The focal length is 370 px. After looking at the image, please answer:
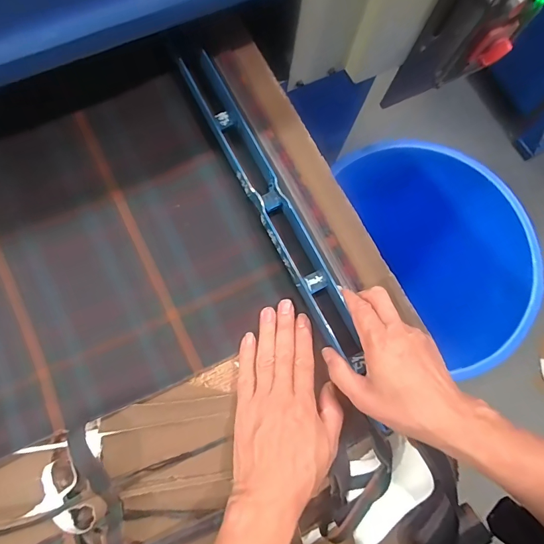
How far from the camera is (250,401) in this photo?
1.205 ft

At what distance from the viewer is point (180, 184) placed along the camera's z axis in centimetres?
41.8

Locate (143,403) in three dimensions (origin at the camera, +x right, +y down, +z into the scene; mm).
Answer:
(-127, 128, 363)

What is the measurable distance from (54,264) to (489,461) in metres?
0.440

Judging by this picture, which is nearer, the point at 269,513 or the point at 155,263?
the point at 269,513

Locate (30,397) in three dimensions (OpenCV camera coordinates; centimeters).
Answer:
(-23.6, 12.2, 35.5)

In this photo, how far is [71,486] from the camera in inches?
13.33

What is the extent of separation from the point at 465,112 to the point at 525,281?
36.35 inches

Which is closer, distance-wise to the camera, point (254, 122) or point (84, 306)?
point (84, 306)

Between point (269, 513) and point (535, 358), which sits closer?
point (269, 513)

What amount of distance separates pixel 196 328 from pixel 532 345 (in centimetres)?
147.4

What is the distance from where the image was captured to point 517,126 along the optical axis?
1454 millimetres

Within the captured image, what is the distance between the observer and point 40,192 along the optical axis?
16.07 inches

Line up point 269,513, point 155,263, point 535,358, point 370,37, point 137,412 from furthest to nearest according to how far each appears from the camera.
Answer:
point 535,358, point 370,37, point 155,263, point 137,412, point 269,513

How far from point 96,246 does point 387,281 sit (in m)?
0.321

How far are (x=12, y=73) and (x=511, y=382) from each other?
1661mm

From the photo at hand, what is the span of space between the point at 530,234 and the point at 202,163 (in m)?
0.799

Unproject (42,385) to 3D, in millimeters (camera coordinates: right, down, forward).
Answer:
(-227, 112, 359)

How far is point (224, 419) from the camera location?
376 millimetres

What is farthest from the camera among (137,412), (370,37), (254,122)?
(370,37)

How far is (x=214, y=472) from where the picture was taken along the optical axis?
1.192 ft

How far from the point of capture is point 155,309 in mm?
387

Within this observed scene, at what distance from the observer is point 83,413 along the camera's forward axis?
13.73 inches
